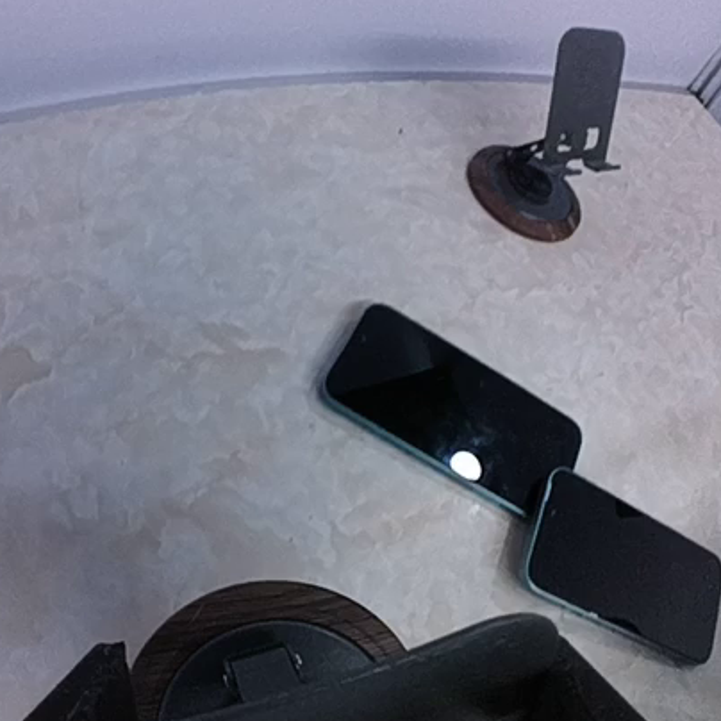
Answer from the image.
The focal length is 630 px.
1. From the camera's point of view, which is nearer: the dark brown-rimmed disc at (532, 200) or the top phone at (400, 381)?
Going with the top phone.
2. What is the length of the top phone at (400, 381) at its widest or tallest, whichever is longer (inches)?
Around 5.1 in long.
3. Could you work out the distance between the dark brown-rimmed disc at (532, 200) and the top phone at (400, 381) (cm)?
19.5 cm or so.
